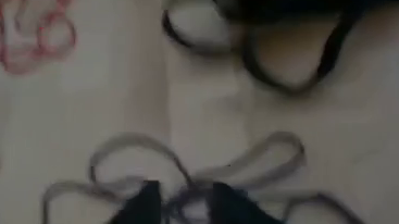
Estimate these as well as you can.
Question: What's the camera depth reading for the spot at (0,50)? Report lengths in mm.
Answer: around 304 millimeters

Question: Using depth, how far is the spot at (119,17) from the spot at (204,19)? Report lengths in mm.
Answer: around 75 millimeters

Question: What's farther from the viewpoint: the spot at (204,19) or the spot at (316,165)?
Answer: the spot at (204,19)

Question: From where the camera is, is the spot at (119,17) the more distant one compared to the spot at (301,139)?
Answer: yes

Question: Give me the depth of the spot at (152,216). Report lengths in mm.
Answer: around 78 millimeters

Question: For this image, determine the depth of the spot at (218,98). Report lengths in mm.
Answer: around 219 millimeters

